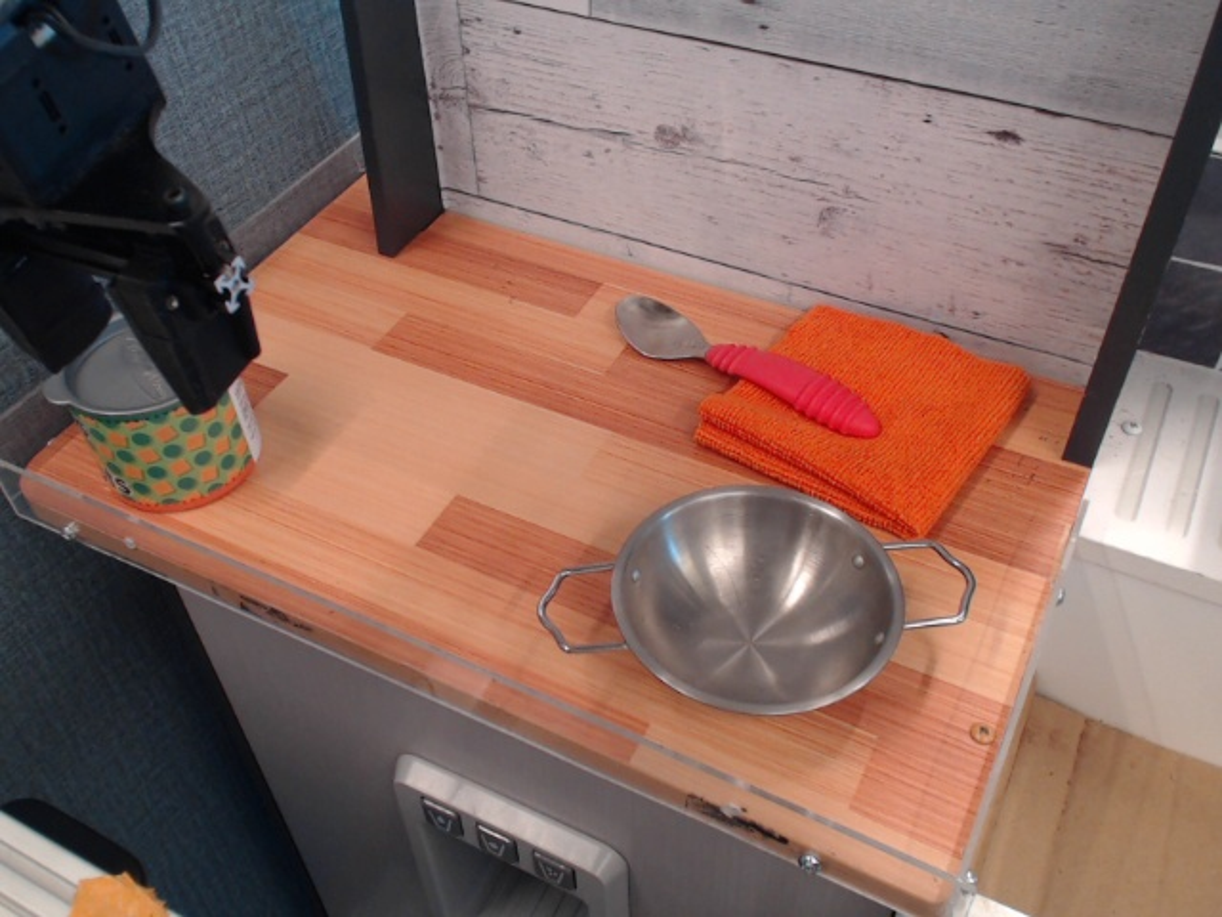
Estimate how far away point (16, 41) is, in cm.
24.9
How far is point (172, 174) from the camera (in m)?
0.260
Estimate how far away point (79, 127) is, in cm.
26.7
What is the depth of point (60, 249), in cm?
28.6
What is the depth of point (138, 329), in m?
0.278
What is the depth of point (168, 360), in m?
0.283
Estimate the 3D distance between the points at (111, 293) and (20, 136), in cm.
3.8
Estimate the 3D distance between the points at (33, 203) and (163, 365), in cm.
4.7
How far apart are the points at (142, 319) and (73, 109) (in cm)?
4.9
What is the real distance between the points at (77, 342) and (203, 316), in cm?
7.3
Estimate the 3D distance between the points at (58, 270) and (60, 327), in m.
0.016
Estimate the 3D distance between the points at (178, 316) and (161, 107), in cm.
5.5
